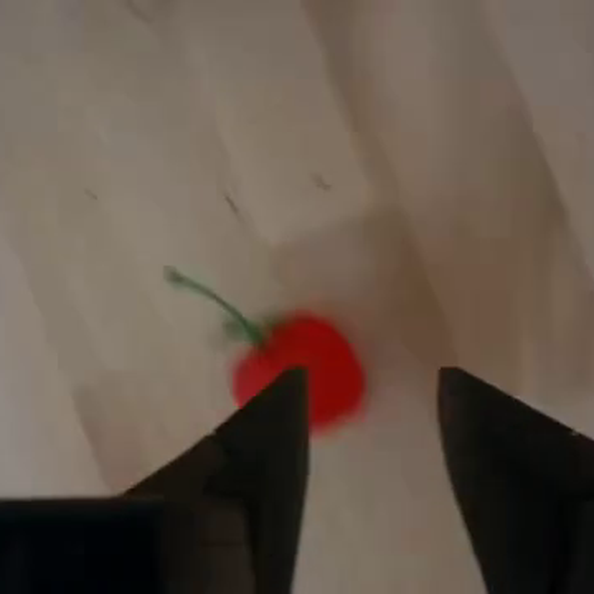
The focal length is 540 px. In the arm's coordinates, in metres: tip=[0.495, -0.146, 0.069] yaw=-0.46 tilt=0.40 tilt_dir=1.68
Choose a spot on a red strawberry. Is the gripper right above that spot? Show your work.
Red strawberry: at (301, 340)
Going straight down, the gripper lands at: (403, 355)
Error right in the image ≈ -0.034 m
Error up in the image ≈ 0.005 m
Image right, in the arm's axes = (cos(yaw), sin(yaw)) = (cos(-0.46), sin(-0.46)) = (0.896, -0.444)
Image up, in the arm's axes = (-sin(yaw), cos(yaw)) = (0.444, 0.896)
Move = error right * image right + error up * image up = -0.034 * (0.896, -0.444) + 0.005 * (0.444, 0.896) = (-0.028, 0.020) m
Goal = tip + move = (0.495, -0.146) + (-0.028, 0.020) = (0.467, -0.126) m
Distance to move = sqrt((-0.028)^2 + 0.020^2) = 0.034 m
Lined up (within 0.02 m)? 0.034 >= 0.02, so no
